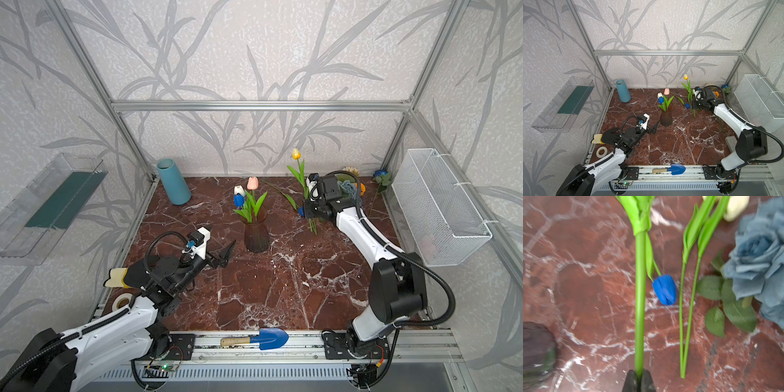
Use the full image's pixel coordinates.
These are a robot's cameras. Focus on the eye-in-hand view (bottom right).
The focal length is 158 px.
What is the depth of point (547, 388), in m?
0.264
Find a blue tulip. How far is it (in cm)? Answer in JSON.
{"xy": [664, 289], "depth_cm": 24.2}
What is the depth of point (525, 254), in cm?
33.4
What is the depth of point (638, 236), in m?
0.072
